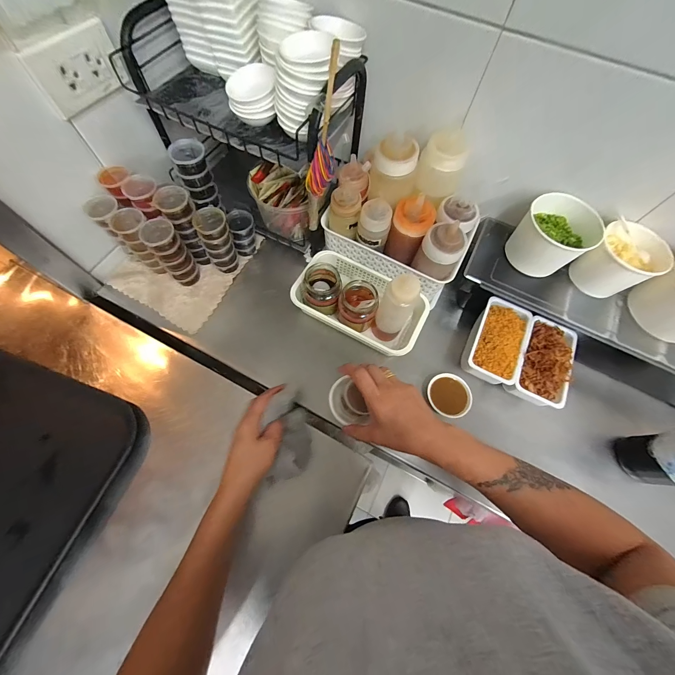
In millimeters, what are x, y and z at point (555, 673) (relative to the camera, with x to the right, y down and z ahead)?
(118, 182, 155)

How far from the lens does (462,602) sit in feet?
0.640

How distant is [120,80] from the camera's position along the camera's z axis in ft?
1.408

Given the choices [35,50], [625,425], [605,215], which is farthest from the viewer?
[625,425]

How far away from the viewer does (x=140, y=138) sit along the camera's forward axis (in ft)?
1.598

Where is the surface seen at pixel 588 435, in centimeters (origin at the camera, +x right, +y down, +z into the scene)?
(43.1, 16.8, 49.5)

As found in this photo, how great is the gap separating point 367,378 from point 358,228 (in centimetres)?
25.9

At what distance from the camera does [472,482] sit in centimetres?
31.2

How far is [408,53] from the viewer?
41.4cm

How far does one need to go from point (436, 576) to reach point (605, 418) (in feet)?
1.599

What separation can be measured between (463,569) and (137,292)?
2.063 ft

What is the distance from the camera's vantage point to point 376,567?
22.2 cm

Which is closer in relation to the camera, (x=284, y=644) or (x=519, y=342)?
(x=284, y=644)

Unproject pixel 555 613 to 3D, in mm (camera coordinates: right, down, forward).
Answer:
(139, 176, 184)

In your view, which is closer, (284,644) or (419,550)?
(284,644)

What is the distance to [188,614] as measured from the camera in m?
0.273

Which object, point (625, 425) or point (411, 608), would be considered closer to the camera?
point (411, 608)

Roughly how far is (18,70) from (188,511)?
59.5cm

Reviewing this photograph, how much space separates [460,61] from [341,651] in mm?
621

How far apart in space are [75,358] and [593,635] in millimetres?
698

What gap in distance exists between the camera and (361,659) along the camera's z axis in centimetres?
16.8

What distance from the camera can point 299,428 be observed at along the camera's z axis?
1.392 feet

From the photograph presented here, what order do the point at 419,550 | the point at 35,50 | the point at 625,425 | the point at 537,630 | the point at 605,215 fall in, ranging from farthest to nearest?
the point at 625,425 > the point at 605,215 > the point at 35,50 > the point at 419,550 > the point at 537,630
